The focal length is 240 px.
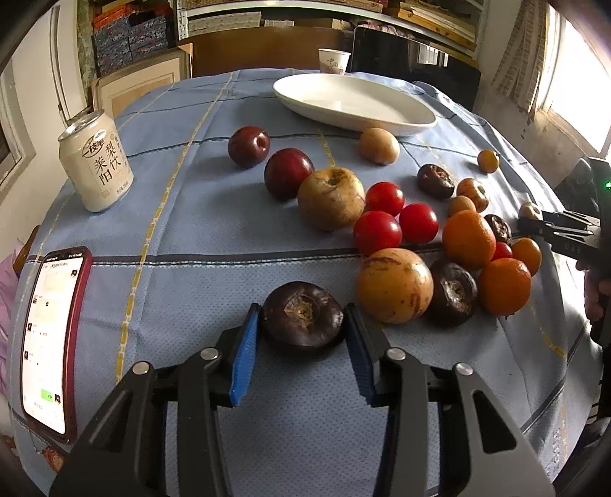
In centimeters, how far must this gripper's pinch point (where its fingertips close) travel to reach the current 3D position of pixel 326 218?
6.1

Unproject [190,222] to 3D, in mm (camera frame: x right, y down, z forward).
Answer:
(-85, -22, 166)

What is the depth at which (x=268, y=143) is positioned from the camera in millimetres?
202

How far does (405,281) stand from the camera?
0.110 meters

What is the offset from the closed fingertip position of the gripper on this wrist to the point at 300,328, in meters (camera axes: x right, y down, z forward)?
(0.000, 0.000, -0.027)

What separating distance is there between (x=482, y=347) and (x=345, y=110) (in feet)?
1.121

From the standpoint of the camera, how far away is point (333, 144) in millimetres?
244

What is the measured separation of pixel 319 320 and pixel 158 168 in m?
0.228

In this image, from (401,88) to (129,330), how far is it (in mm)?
753

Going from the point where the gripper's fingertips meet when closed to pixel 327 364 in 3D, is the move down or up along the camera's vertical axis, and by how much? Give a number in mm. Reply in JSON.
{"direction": "down", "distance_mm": 25}

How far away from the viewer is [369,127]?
0.759 ft

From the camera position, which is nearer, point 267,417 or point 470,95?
point 267,417

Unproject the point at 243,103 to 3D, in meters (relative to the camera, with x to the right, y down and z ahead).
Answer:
(-0.095, -0.238, 0.316)

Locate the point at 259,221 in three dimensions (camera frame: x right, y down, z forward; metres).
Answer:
(-0.031, -0.022, 0.169)

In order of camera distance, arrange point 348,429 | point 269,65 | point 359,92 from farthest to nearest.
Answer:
point 269,65, point 359,92, point 348,429

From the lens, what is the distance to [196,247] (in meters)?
0.153

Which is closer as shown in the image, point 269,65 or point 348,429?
point 348,429

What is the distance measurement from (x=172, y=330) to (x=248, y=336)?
0.063 meters

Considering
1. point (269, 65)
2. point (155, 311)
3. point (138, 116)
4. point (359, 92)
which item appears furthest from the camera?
point (269, 65)

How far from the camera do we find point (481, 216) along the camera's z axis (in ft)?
0.446

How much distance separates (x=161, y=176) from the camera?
0.200 m

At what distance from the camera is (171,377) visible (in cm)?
6.3

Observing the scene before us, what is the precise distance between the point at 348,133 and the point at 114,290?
29.1 centimetres

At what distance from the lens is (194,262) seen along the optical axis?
14.6cm

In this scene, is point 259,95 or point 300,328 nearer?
point 300,328

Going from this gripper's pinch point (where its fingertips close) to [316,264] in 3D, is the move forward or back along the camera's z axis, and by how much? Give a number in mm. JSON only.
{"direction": "forward", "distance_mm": 21}

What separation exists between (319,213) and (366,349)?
0.094 metres
